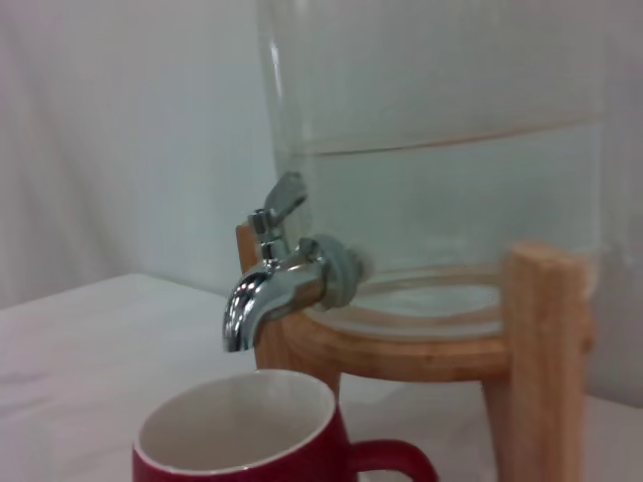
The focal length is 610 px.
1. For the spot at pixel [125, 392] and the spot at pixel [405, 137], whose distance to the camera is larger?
the spot at pixel [125, 392]
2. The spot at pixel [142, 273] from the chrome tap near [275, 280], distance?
67.3 cm
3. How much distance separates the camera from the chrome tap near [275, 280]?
25.0 cm
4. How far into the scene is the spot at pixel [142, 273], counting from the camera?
87.6 cm
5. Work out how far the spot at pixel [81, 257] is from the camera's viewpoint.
99.7 cm
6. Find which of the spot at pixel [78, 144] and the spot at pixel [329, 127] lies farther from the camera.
the spot at pixel [78, 144]
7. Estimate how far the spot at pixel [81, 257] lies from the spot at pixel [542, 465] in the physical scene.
90.5 cm
